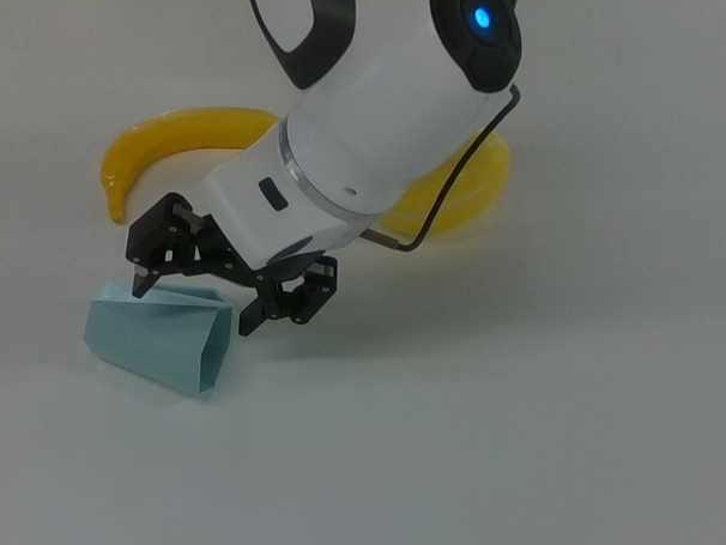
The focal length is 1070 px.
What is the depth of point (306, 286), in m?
0.79
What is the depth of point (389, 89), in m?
0.57
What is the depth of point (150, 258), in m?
0.77
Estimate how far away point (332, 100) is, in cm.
60.5
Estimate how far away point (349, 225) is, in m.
0.67
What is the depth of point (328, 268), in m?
0.78
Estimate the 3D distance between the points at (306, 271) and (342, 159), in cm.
16.4
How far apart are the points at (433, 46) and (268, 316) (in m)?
0.31
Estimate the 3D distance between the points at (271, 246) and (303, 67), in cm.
10.4
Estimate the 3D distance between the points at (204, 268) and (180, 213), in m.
0.05
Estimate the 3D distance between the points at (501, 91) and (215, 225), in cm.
23.0
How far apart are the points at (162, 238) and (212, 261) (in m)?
0.04
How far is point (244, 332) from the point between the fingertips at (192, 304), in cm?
4.7
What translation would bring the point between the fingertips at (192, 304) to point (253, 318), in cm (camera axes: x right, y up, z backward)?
4.8, -1.0, 0.1
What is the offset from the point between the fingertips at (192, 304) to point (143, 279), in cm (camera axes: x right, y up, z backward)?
-3.3, 1.6, 3.9
